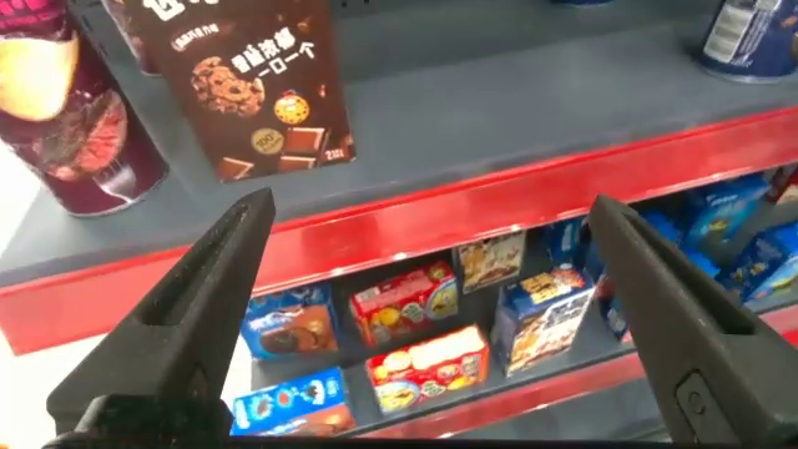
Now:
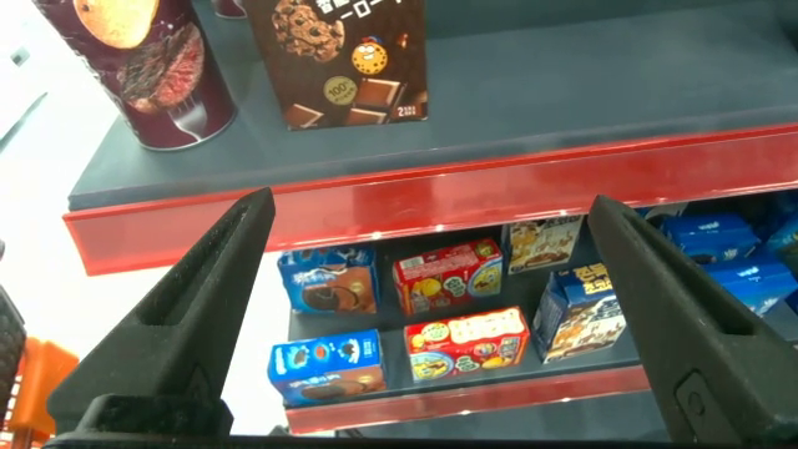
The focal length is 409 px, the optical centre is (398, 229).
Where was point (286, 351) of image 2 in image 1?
[247, 402]
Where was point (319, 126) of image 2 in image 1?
[252, 176]
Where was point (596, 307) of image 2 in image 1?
[546, 315]
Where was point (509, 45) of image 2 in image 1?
[428, 82]
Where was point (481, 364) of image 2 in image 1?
[447, 387]
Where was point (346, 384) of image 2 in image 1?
[314, 428]
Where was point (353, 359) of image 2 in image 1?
[318, 401]
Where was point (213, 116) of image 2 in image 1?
[142, 177]
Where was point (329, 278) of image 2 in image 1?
[286, 321]
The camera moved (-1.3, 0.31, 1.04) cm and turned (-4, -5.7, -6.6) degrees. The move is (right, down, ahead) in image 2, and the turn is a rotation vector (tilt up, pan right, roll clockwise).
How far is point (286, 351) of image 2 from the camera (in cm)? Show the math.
In image 1: (247, 402)
Lens distortion: small
Without the rotation = (247, 402) rotated by (4, 5.7, 6.6) degrees = (279, 349)
Disparity in x = 279 − 286 = -7 px, too small to triangulate
Depth by eye ≈ 48.5 cm
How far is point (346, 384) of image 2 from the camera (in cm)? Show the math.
In image 1: (314, 428)
Lens distortion: small
Without the rotation = (314, 428) rotated by (4, 5.7, 6.6) degrees = (338, 383)
Disparity in x = 338 − 346 = -8 px, too small to triangulate
Depth by eye ≈ 49.2 cm
